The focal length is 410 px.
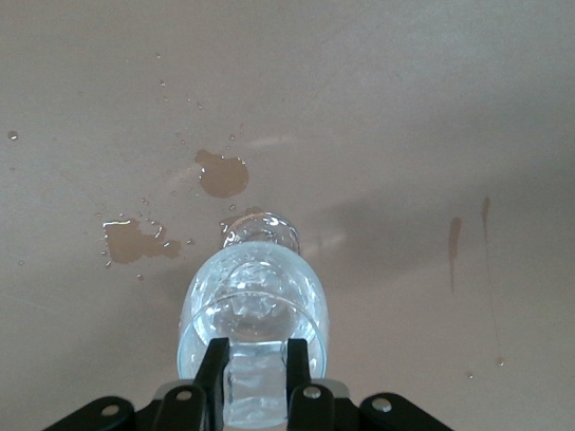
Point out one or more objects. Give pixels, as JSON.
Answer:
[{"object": "glass", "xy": [254, 296]}, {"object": "clear ice chunk", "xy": [256, 386]}]

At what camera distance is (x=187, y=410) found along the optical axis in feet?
0.36

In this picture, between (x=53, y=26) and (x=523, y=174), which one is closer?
(x=53, y=26)

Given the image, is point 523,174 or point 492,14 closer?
point 492,14

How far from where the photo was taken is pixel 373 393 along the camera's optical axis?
394mm

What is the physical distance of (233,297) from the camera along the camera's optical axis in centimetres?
19.8

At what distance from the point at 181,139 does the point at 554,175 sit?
33.2 centimetres

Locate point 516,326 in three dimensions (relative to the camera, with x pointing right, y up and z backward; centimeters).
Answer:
(21.7, -10.6, -38.8)

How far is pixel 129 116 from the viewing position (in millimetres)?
345

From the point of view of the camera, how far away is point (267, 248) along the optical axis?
21.4cm

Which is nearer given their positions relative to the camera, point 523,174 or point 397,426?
point 397,426

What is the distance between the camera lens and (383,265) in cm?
37.4

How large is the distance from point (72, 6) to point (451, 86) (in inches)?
12.76

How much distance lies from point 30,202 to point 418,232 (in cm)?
34.5

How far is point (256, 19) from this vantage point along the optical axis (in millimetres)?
336

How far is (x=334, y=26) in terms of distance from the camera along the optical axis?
33.9 centimetres

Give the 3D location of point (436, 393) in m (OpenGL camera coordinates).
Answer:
(0.144, -0.173, -0.396)

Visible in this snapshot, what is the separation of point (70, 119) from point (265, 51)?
176 mm
